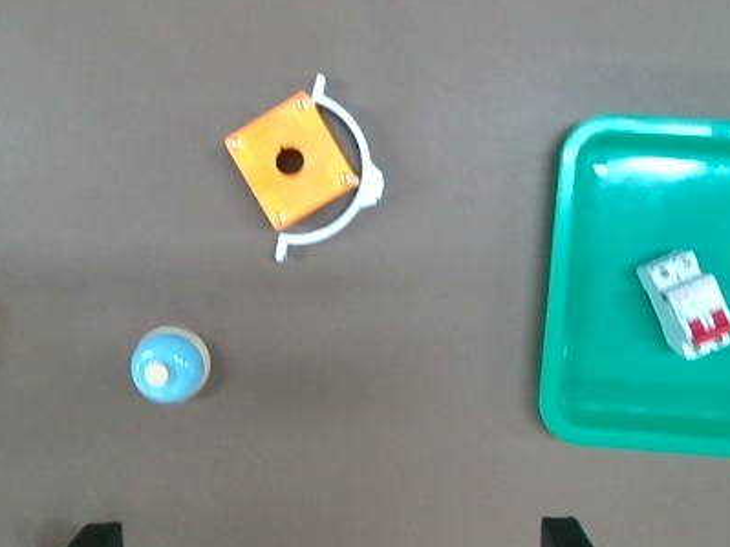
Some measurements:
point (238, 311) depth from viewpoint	61 cm
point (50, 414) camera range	63 cm
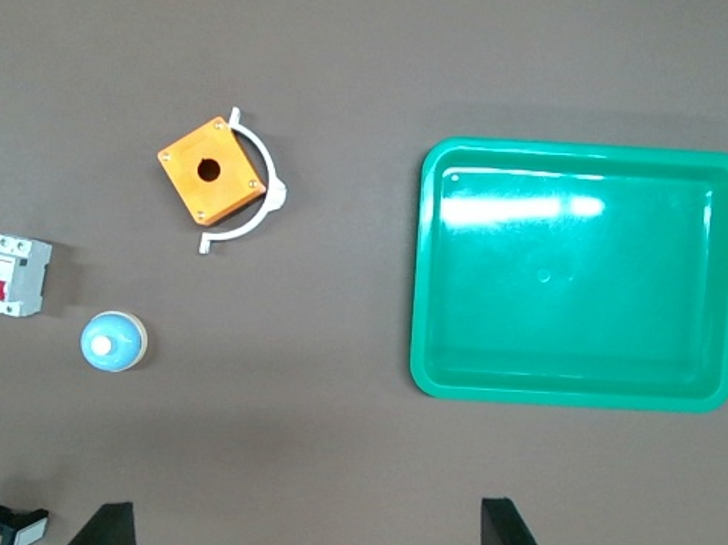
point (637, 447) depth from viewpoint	63 cm
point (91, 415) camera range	62 cm
